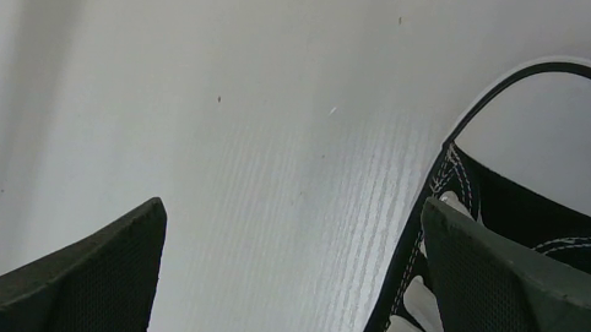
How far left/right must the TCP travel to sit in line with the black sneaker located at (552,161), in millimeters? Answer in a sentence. Laterally, the black sneaker located at (552,161) lies away from the gripper tips by 90 mm to the right.
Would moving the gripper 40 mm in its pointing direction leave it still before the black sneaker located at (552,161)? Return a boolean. false
